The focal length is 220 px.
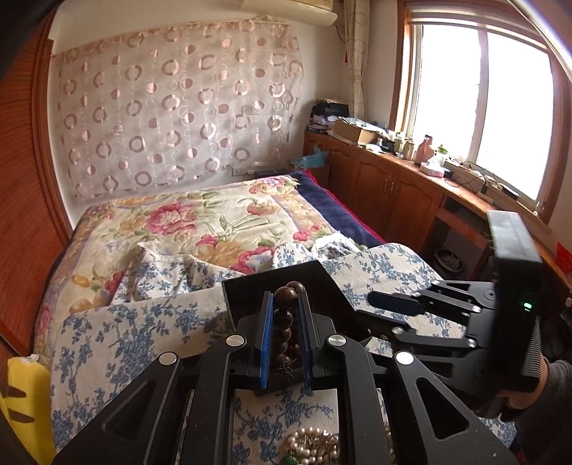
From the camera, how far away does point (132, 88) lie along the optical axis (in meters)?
1.10

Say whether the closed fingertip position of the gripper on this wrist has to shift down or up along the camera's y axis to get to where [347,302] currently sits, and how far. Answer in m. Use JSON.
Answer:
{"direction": "down", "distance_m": 0.031}

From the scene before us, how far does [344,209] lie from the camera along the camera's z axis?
1.14 m

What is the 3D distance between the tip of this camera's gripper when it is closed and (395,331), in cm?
9.1

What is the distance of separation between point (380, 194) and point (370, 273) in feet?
4.21

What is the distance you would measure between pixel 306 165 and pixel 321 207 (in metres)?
0.76

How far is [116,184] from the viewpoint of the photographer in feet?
4.84

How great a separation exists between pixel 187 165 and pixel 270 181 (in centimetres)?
91.2

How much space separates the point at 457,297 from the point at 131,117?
6.835 ft

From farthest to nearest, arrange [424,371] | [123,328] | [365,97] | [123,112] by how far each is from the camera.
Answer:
[365,97] → [123,112] → [123,328] → [424,371]

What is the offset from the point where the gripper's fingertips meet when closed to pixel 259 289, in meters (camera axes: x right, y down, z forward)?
(-0.033, 0.023, 0.137)

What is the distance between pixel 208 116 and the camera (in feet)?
5.16

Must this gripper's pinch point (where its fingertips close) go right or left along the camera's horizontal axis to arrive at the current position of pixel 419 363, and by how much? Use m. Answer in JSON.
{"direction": "right", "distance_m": 0.047}

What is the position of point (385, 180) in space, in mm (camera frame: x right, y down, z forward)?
(692, -441, 1376)

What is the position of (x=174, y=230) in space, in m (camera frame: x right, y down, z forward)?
(-0.496, -0.057, 0.896)

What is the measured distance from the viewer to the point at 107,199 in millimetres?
1488

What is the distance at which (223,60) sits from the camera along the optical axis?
4.287ft

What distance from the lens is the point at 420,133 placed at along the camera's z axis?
146.5 cm

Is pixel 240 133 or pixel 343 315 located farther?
pixel 240 133

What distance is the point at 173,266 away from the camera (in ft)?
2.28

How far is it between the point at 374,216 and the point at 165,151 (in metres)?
1.80

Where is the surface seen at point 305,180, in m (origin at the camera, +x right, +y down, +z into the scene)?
(0.128, -0.410, 1.380)

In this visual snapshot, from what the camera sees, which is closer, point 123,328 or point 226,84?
point 123,328

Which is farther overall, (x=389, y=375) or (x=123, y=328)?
(x=123, y=328)

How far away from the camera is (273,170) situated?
2.09 m

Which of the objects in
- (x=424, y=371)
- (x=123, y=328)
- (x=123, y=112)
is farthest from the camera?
(x=123, y=112)

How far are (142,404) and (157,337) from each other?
232 millimetres
